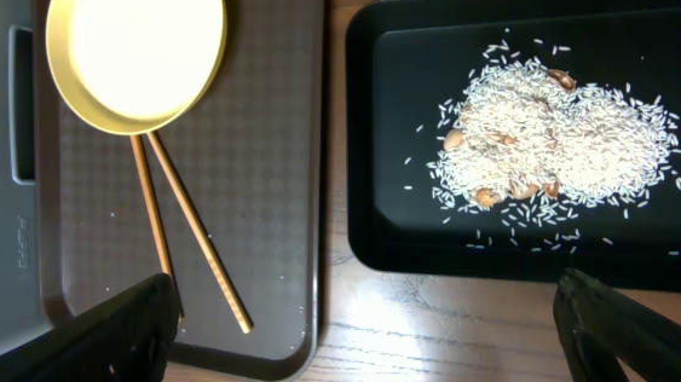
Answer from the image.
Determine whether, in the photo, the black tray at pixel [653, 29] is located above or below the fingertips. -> above
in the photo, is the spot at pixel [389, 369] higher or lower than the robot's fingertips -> lower
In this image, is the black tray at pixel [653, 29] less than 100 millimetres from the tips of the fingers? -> no
